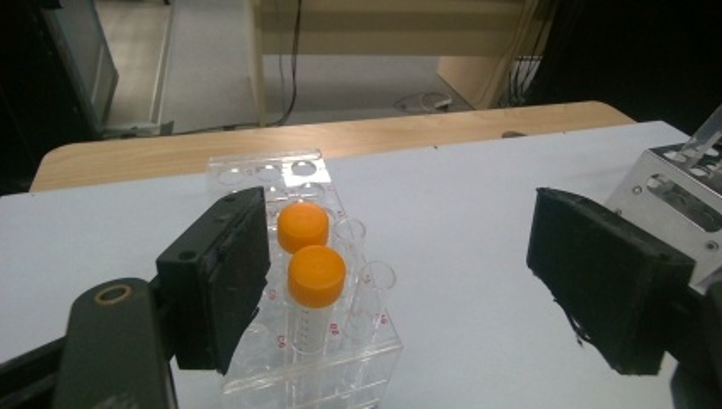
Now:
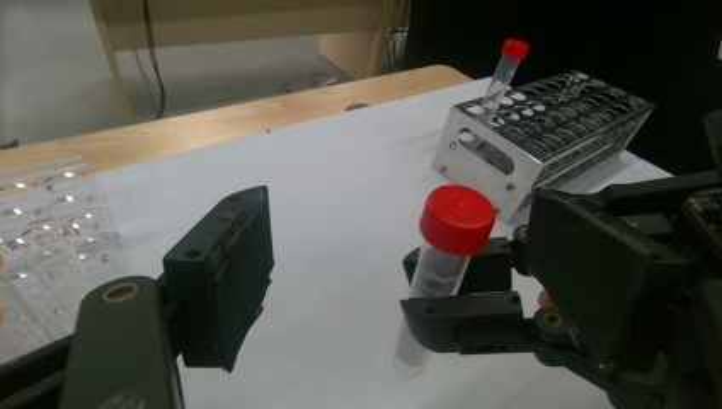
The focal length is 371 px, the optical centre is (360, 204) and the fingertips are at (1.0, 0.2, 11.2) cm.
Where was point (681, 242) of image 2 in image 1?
out of view
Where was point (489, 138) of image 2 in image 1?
[692, 190]
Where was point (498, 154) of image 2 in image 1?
[697, 208]
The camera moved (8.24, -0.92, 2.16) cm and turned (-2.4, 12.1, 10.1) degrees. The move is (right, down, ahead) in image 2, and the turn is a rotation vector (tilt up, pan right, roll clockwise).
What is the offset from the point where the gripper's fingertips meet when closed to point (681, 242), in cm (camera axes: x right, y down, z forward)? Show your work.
Match in image 1: out of view, so can't triangulate
Estimated depth ≈ 12.1 cm
Right of the camera = (x − centre x) × depth / focal length = (681 − 360) × 12.1 / 371 = 10.5 cm
Down from the camera = (y − centre y) × depth / focal length = (242 − 204) × 12.1 / 371 = 1.2 cm
Offset = (right, down, depth) − fingertips = (10.5, 1.2, 12.1) − (1.0, 0.2, 11.2) = (9.5, 1.0, 0.9) cm
Between the fingers? no
